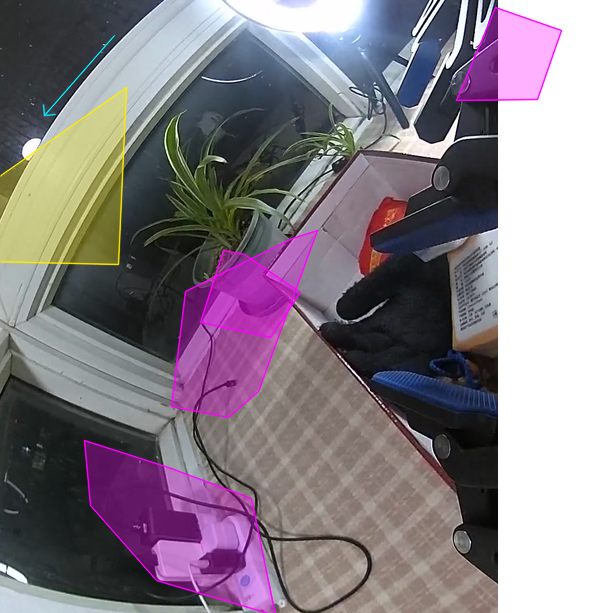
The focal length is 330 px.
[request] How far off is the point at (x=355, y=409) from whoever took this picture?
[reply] Maybe 11.9 inches.
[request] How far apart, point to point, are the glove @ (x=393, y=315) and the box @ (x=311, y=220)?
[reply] It's about 5.8 inches.
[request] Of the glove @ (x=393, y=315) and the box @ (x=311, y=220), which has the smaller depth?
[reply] The glove is closest.
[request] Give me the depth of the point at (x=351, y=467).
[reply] Roughly 10.7 inches from the viewpoint.
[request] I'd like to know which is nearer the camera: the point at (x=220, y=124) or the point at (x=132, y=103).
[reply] The point at (x=132, y=103) is closest.
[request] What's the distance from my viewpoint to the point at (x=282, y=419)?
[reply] The camera is 15.0 inches from the point at (x=282, y=419).
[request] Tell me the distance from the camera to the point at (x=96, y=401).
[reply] I'd say 20.7 inches.
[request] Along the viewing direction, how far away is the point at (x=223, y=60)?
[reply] About 18.6 inches from the camera.
